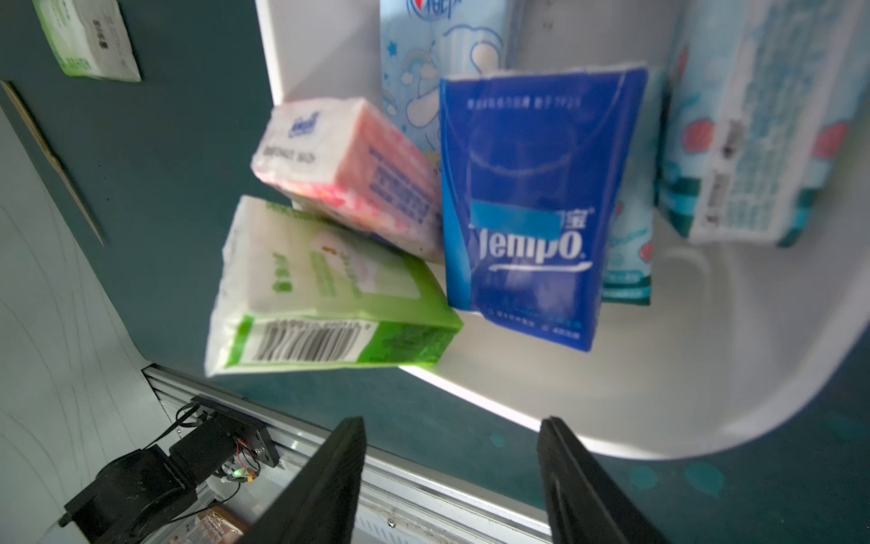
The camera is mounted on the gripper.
the green packet at (324,301) L-R distance from jaws = 4 cm to the left.
the green packet at (324,301) depth value = 8 cm.
the green-white packet at (83,25) relative to gripper = 27 cm to the left, 14 cm up and 21 cm forward.
fingertips → the dark blue packet at (536,134) = 9 cm.
hand-cam up/down offset from the gripper axis to the green packet at (324,301) = 4 cm up.
